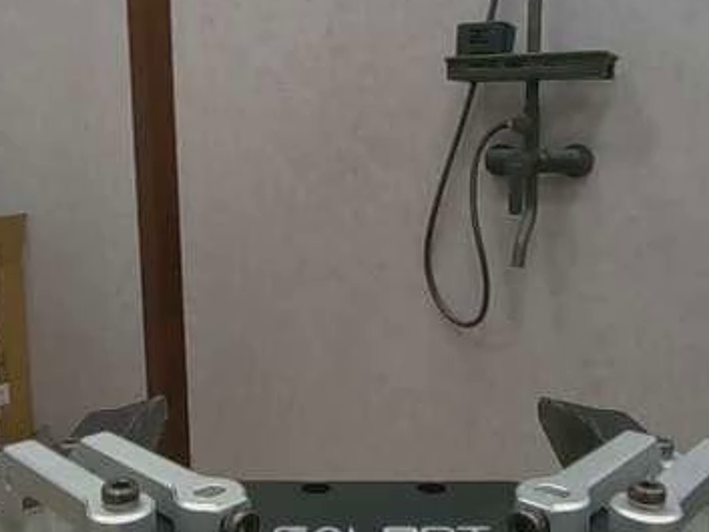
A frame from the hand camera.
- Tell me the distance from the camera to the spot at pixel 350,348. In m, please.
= 1.72
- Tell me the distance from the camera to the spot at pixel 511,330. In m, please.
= 1.54
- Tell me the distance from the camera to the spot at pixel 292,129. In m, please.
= 1.70
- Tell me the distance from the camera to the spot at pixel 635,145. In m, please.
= 1.38
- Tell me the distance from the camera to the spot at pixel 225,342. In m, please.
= 1.88
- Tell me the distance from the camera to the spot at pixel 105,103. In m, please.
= 1.94
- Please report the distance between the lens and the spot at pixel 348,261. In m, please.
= 1.68
